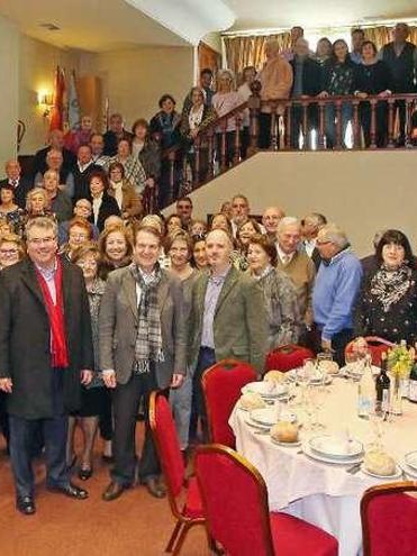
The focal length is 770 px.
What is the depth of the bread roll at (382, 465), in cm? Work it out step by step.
Opposite edges: (362, 466), (397, 466)
Physical size ≈ 12.7 cm
Apparent size = 397 - 362 = 35 px
Depth = focal length · physical size / apparent size = 770 · 12.7 / 35 = 279.4 cm
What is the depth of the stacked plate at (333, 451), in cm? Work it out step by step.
Opposite edges: (302, 446), (364, 451)
Physical size ≈ 23.6 cm
Apparent size = √((364 - 302)² + (451 - 446)²) = 62 px
Depth = focal length · physical size / apparent size = 770 · 23.6 / 62 = 293.1 cm
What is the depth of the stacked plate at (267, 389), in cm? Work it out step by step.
Opposite edges: (243, 388), (291, 393)
Physical size ≈ 23.6 cm
Apparent size = √((291 - 243)² + (393 - 388)²) = 48 px
Depth = focal length · physical size / apparent size = 770 · 23.6 / 48 = 378.6 cm
